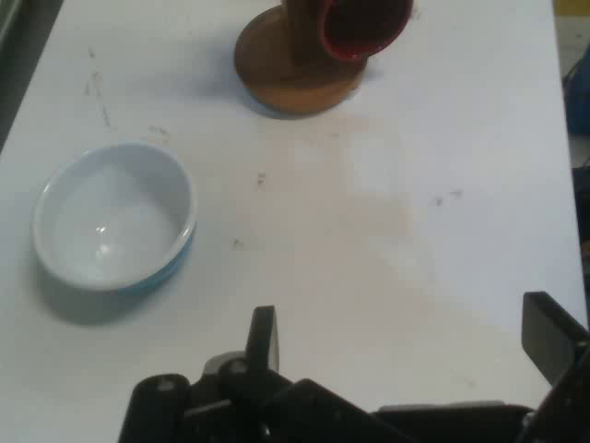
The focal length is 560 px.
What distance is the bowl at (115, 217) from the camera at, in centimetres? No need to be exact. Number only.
55
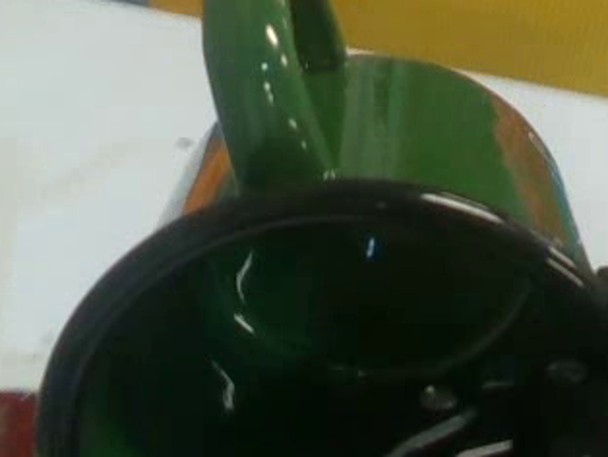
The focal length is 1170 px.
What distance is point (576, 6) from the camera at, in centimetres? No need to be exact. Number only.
94
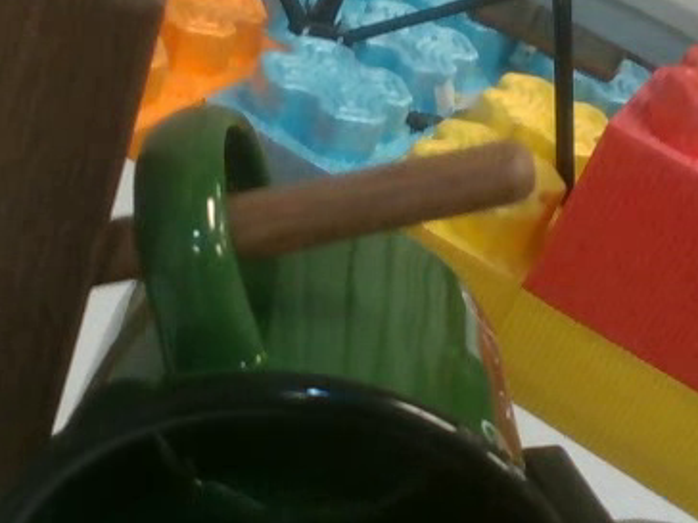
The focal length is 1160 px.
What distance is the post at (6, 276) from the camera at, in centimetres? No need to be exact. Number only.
15
